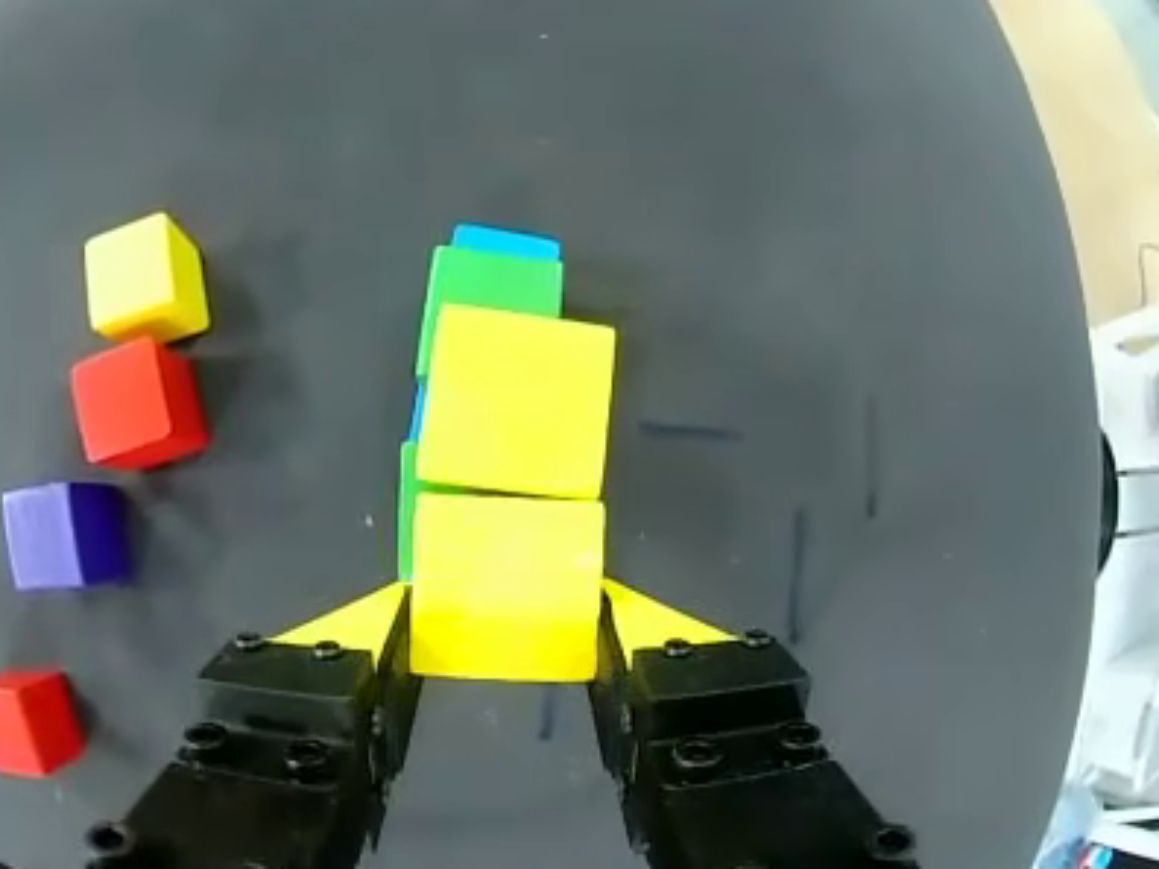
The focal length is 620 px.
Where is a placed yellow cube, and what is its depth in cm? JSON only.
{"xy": [516, 422], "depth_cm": 9.8}
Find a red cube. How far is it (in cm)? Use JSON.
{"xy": [139, 399], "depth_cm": 14.6}
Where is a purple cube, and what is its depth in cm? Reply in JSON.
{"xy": [68, 531], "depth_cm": 13.4}
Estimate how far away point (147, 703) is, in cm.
15.2
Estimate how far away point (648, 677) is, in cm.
7.2
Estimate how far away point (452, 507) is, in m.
0.095
